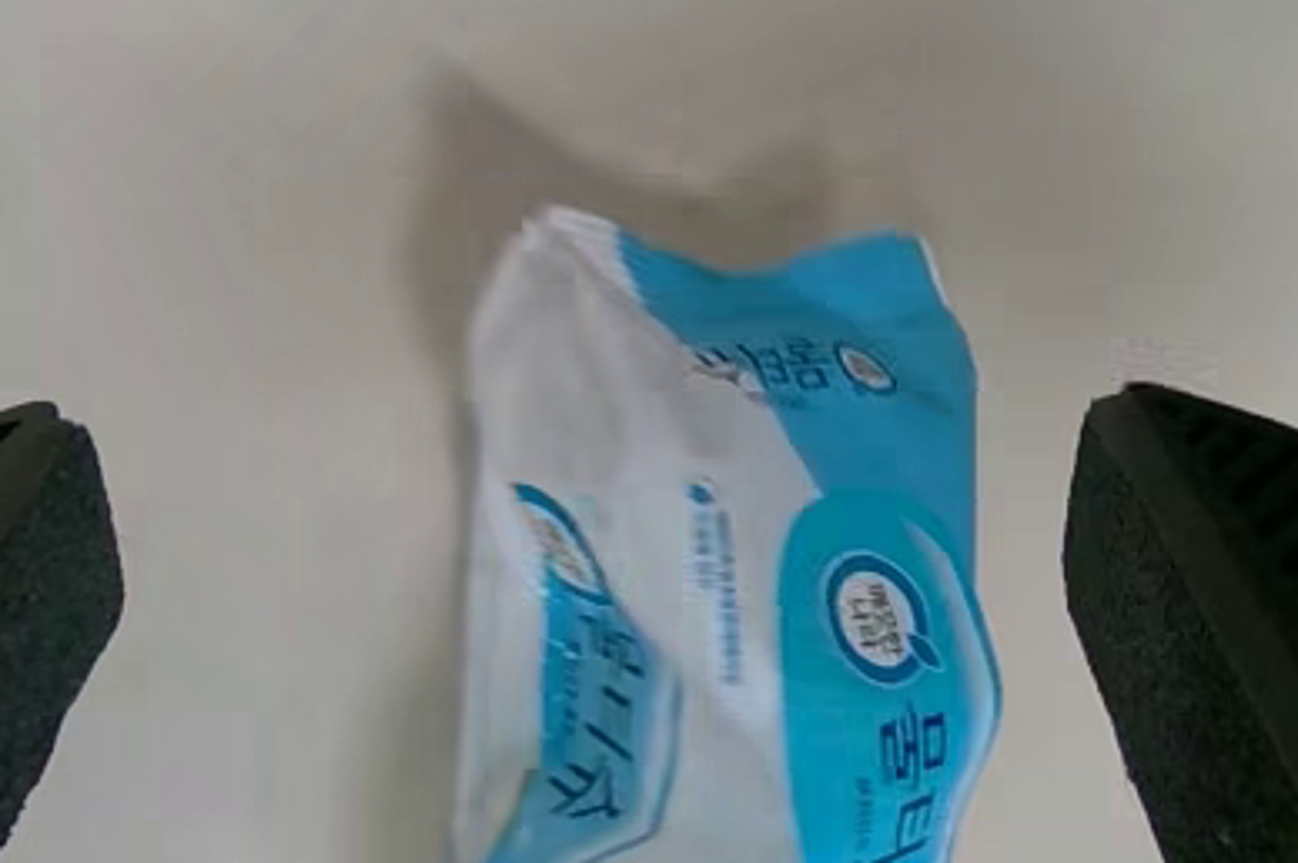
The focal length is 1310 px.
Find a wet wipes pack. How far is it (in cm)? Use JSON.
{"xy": [737, 697], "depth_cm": 16.6}
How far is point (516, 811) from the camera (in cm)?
18.9
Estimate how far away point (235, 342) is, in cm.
18.5
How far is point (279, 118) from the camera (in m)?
0.185
